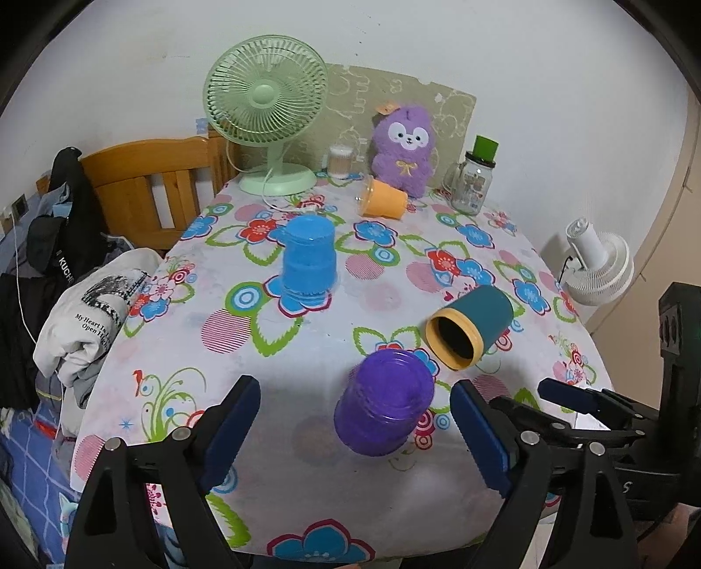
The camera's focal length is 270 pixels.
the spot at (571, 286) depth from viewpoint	26 in
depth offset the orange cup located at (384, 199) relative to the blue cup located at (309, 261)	6 in
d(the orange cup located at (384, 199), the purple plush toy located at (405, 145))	7 in
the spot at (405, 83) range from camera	18 in
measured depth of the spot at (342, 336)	11 in
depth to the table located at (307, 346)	11 in
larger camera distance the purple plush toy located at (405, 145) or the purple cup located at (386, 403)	the purple plush toy
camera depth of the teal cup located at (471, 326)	9 in
